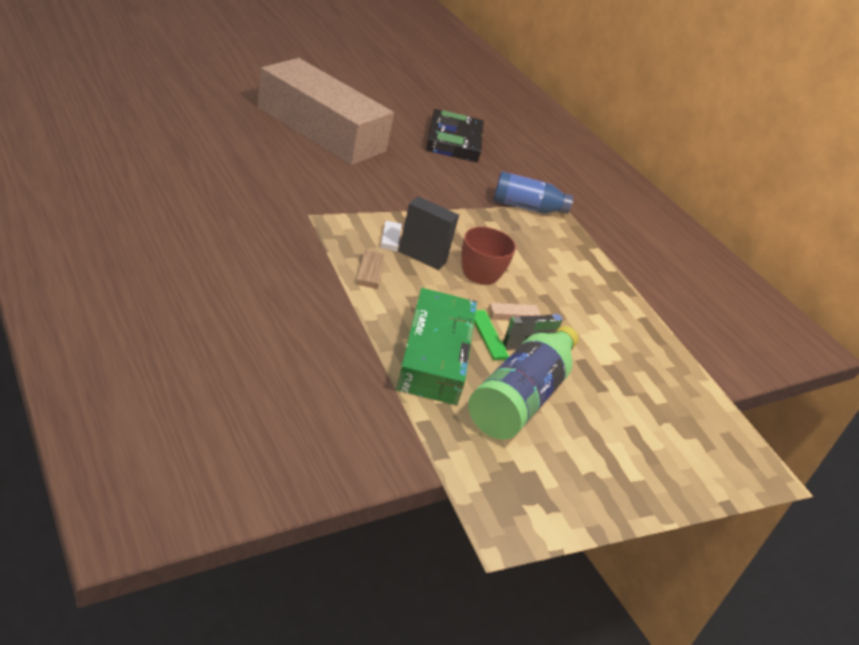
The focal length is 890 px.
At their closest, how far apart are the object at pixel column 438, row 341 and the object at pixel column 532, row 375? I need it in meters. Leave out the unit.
0.015

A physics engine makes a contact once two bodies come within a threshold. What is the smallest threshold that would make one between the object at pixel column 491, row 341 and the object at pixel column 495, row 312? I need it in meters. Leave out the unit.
0.006

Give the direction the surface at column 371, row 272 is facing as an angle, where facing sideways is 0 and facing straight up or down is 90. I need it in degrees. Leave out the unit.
90

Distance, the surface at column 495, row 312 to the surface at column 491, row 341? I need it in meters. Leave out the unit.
0.055

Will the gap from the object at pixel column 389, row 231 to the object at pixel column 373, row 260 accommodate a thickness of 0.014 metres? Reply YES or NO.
YES

